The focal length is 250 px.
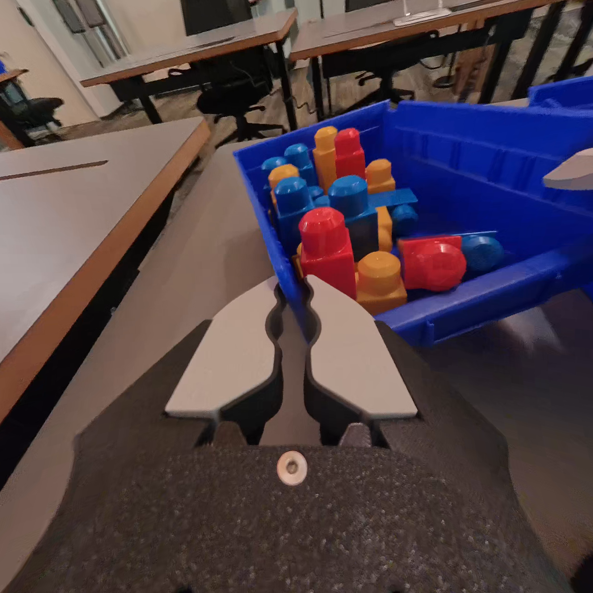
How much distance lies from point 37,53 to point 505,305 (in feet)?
19.097

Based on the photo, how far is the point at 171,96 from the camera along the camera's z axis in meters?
3.994

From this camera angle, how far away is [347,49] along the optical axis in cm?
124.7

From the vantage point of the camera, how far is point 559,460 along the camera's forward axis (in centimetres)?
16.4

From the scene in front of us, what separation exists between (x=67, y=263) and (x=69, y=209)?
0.149 m

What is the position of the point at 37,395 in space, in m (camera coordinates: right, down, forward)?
(-0.272, 0.104, 0.261)

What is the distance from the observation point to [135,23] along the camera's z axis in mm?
3359

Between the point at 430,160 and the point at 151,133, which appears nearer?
the point at 430,160

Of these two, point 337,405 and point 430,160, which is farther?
point 430,160

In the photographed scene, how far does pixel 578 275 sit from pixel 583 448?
119 mm

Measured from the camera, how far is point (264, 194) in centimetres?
29.2

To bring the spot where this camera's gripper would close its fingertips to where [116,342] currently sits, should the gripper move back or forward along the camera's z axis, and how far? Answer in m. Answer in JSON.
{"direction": "forward", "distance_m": 0.147}

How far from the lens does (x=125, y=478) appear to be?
50mm

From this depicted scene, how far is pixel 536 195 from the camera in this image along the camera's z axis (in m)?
0.184

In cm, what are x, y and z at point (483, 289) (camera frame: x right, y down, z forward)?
(10.2, -0.4, 13.7)

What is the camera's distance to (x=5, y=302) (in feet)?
0.885

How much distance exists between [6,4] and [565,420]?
5.880 metres

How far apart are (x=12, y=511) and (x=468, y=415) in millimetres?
343

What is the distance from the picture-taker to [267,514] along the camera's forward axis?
43mm

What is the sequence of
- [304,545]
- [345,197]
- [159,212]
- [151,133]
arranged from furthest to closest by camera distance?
[151,133] → [159,212] → [345,197] → [304,545]

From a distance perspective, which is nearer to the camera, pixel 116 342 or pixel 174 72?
pixel 116 342

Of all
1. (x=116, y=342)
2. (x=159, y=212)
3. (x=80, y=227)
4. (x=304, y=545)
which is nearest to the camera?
(x=304, y=545)

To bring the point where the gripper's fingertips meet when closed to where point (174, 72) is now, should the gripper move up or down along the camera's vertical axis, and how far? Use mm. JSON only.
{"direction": "up", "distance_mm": 1341}

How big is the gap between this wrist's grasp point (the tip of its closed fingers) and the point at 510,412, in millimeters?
190

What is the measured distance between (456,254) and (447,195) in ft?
0.510

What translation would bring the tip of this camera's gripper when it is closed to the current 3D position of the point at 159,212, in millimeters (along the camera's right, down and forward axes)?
(-242, -139, 298)

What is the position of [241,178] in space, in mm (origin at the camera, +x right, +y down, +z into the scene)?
(-105, -225, 476)
